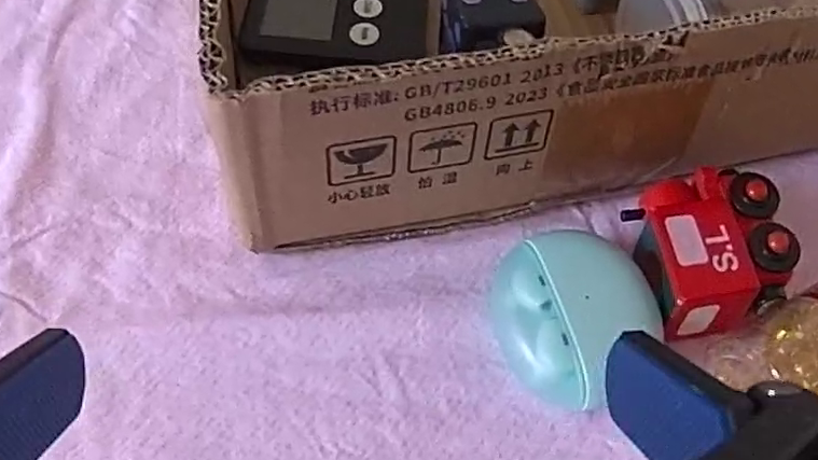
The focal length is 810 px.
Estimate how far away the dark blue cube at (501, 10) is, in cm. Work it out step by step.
Real size: about 3.2 cm
Opposite edges: (440, 15), (540, 8)
Size in pixels = sqrt((540 - 440)^2 + (15 - 8)^2) = 100 px
Distance = focal length * real size / size in pixels = 810 * 3.2 / 100 = 25.9 cm
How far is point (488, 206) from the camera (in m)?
0.262
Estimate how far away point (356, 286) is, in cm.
25.1
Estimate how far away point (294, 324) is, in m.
0.241
